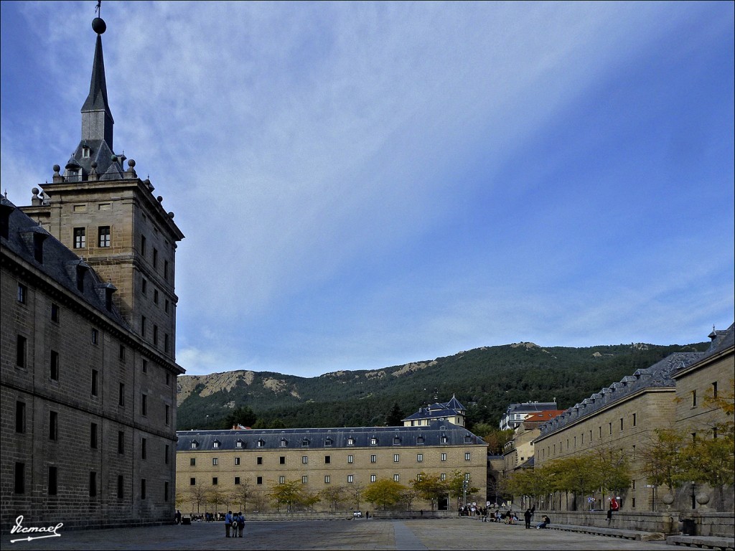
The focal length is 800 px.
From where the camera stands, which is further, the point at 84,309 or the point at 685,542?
the point at 84,309

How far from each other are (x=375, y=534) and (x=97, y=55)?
41.4 meters

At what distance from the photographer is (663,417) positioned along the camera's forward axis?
57.7 m

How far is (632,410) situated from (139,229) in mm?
39356

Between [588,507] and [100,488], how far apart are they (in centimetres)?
4944

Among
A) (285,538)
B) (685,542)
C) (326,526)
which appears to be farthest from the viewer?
(326,526)

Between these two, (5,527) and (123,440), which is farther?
(123,440)

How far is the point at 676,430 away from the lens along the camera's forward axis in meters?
49.6

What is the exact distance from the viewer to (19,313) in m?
35.6

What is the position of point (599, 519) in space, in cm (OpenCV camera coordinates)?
(1293, 1357, 4453)

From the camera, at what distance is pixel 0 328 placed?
33.9 m

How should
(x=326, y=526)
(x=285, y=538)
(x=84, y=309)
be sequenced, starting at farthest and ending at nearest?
(x=326, y=526), (x=84, y=309), (x=285, y=538)

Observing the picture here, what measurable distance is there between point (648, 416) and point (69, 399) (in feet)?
131

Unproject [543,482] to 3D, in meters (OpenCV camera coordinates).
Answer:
(17.02, 20.00, 77.25)

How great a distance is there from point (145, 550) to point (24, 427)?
13795 mm

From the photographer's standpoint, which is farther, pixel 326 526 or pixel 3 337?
pixel 326 526

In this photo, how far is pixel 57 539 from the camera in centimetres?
3238

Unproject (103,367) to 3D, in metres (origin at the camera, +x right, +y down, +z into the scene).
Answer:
(-15.06, 5.27, 45.66)

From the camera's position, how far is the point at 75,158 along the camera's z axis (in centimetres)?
5656

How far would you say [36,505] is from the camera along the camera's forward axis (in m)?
36.5

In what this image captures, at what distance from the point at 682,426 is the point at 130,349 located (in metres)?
36.5

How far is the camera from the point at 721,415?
46.1 m

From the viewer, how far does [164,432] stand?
57375 mm
